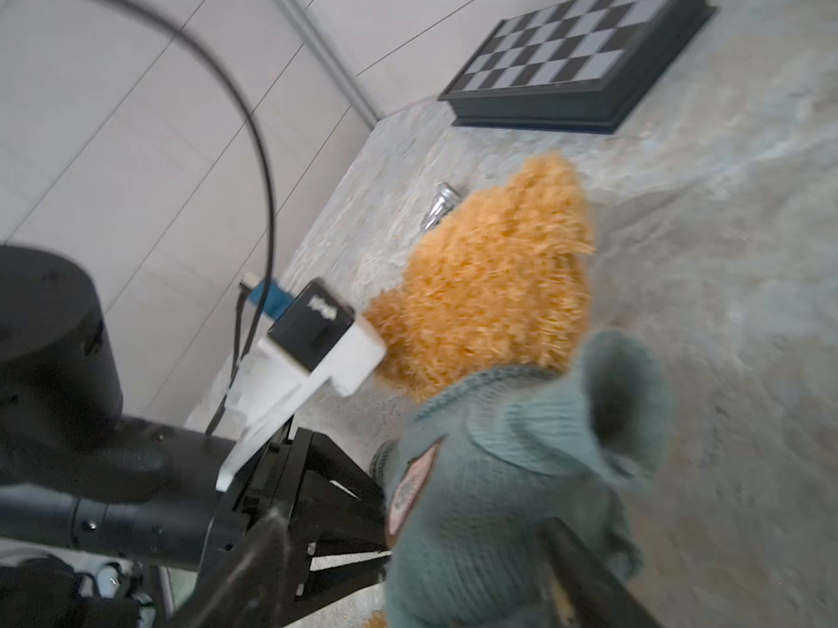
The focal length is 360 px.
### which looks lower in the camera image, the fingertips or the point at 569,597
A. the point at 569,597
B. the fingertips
A

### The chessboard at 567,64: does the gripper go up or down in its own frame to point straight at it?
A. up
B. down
A

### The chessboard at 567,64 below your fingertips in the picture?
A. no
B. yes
A

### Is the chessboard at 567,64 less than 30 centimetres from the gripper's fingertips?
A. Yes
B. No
B

